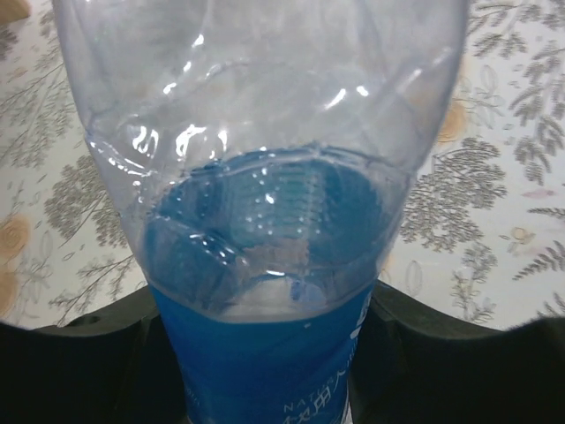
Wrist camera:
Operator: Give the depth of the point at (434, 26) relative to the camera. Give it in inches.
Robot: 10.1
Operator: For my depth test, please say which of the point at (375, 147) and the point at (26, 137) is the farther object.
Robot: point at (26, 137)
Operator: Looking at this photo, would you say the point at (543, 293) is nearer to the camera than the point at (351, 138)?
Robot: yes
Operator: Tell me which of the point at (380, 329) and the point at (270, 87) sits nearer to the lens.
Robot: point at (380, 329)
